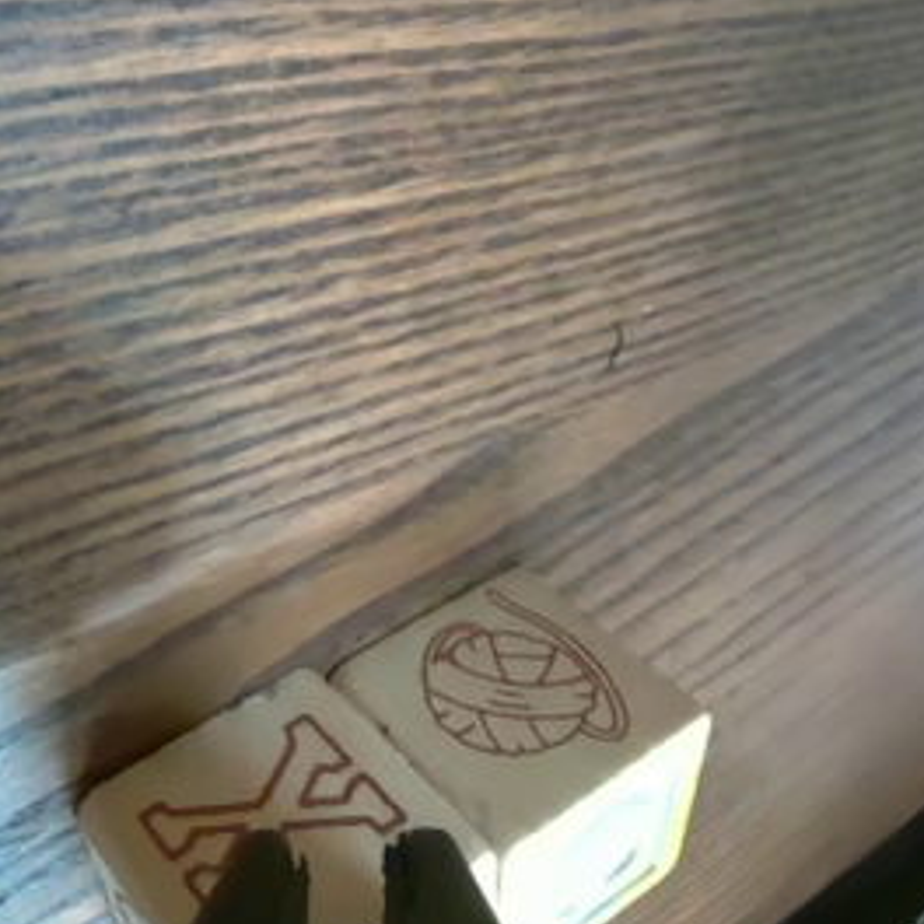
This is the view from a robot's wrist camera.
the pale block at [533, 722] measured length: 40 millimeters
